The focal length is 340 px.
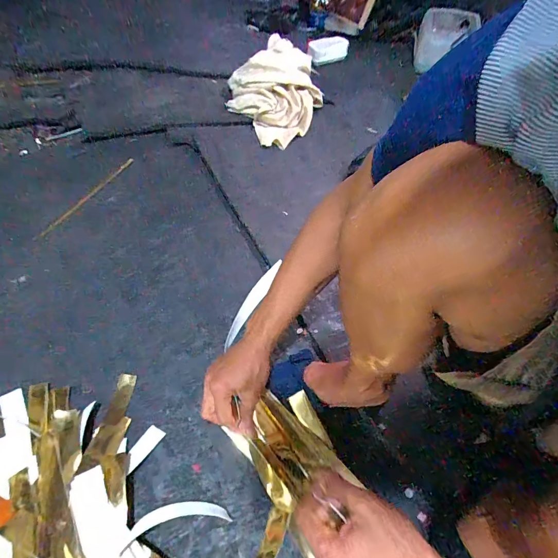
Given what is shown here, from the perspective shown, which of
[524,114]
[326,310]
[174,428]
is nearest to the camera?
[524,114]

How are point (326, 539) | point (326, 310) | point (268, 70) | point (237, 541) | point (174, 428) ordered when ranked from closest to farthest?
point (326, 539)
point (237, 541)
point (174, 428)
point (326, 310)
point (268, 70)

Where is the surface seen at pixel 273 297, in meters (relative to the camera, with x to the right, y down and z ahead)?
(-0.008, 0.026, 0.481)

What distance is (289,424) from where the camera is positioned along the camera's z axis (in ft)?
1.68

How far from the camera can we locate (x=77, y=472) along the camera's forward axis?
437mm

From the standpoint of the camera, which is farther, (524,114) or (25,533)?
(25,533)

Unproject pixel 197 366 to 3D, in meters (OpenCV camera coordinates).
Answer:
(-0.138, 0.147, 0.581)

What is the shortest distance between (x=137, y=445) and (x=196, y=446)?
84 millimetres

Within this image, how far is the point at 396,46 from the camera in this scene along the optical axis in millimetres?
1158

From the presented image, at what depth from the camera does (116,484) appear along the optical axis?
1.445 ft

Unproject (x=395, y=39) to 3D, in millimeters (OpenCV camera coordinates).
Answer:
(385, -793, 1143)

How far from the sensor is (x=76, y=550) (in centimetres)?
38.0

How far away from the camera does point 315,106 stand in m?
0.94

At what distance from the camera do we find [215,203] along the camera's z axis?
723mm

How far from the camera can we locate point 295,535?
0.45 m

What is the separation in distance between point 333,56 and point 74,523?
1.23 meters

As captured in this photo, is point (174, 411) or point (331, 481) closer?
point (331, 481)

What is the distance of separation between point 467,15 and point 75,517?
1.48 metres

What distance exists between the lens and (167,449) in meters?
0.50

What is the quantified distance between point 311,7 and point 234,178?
72.7 centimetres

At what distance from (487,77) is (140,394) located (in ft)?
1.85

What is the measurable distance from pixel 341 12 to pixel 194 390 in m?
1.29
